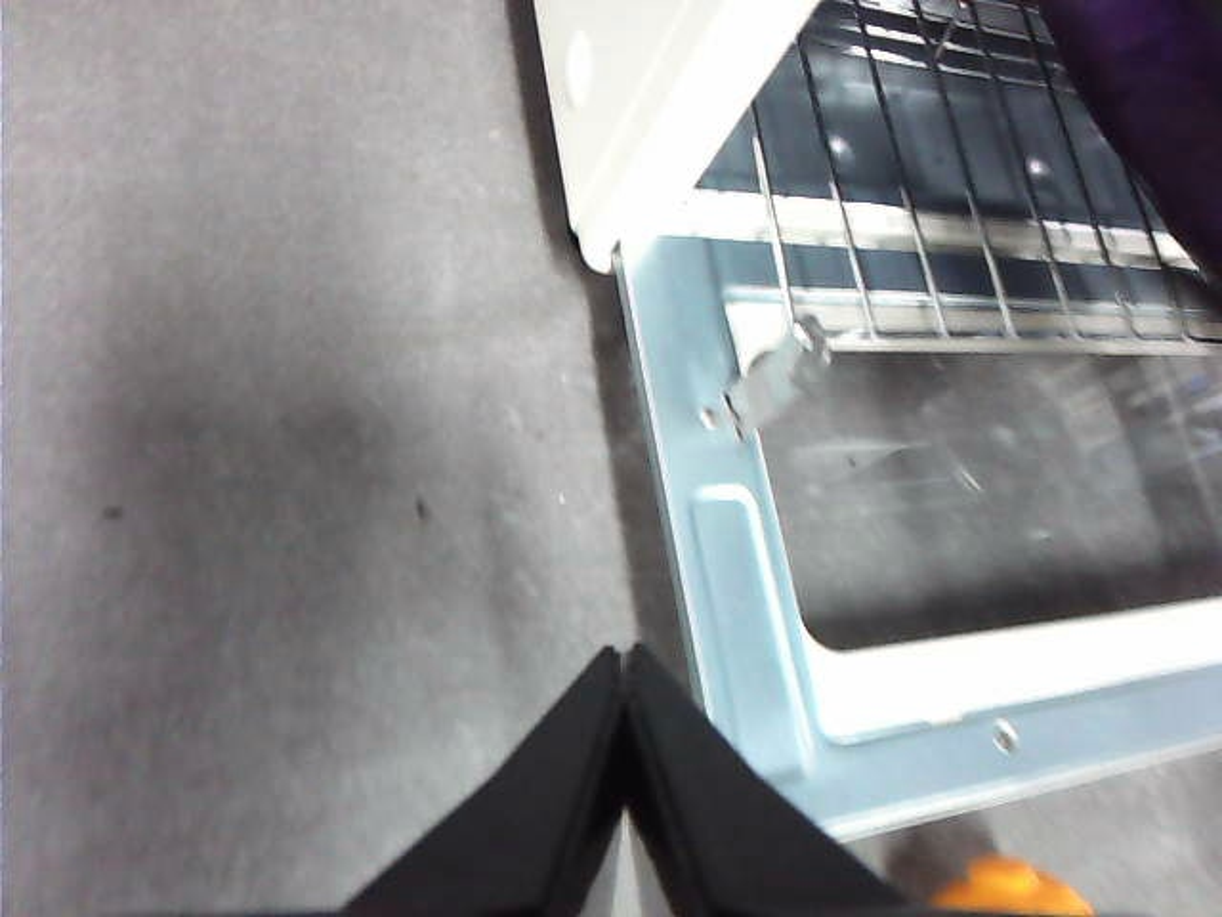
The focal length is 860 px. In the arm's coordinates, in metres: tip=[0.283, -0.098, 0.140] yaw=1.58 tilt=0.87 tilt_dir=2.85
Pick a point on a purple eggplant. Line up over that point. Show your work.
Purple eggplant: pixel (1142, 58)
Going straight down, the gripper lands at: (478, 771)
Error right in the image ≈ 0.162 m
Error up in the image ≈ 0.192 m
Image right, in the arm's axes = (cos(yaw), sin(yaw)) = (cos(1.58), sin(1.58)) = (-0.009, 1.000)
Image up, in the arm's axes = (-sin(yaw), cos(yaw)) = (-1.000, -0.009)
Move = error right * image right + error up * image up = 0.162 * (-0.009, 1.000) + 0.192 * (-1.000, -0.009) = (-0.193, 0.160) m
Target = tip + move = (0.283, -0.098) + (-0.193, 0.160) = (0.090, 0.062) m
Length of the move = sqrt((-0.193)^2 + 0.160^2) = 0.251 m
Already lined up (within 0.02 m)? 0.251 >= 0.02, so no
